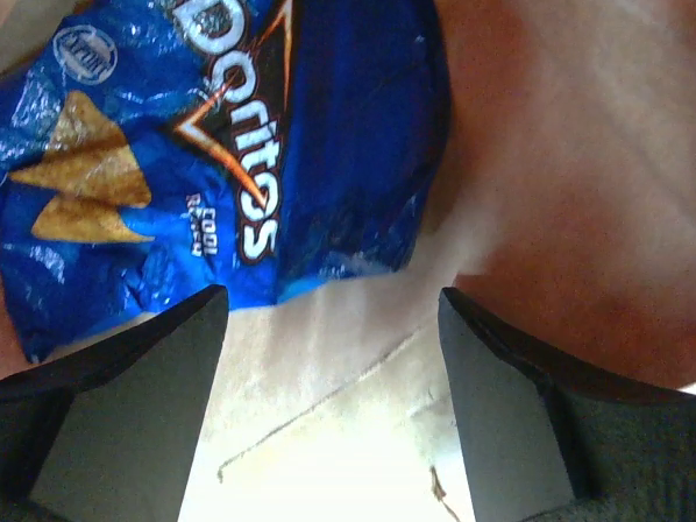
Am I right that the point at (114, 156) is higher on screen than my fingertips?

Yes.

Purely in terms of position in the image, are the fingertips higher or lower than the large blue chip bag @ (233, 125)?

The fingertips are lower in the image.

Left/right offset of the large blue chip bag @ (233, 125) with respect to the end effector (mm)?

54 millimeters to the left, approximately.

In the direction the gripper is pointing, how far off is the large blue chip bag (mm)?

Around 115 millimeters to go.

